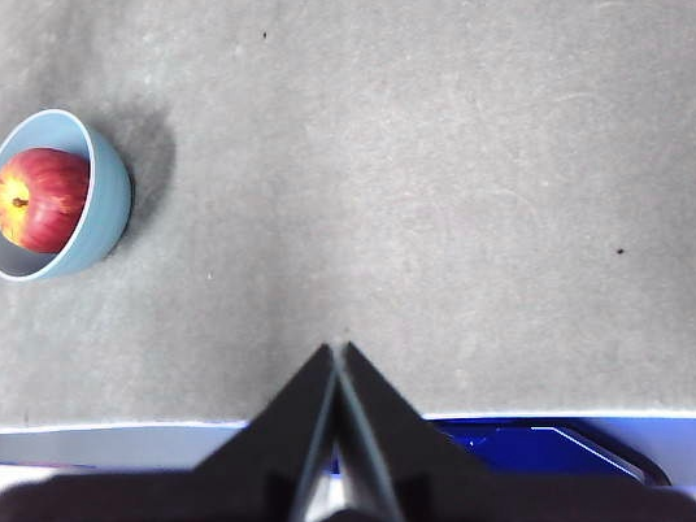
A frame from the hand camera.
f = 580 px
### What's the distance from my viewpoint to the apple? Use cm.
About 37.8 centimeters.

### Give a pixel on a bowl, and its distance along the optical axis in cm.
x=98, y=213, 37.4 centimeters

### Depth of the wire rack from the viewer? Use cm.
I can't find the wire rack in this picture.

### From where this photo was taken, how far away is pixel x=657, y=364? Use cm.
The camera is 26.3 centimeters from pixel x=657, y=364.

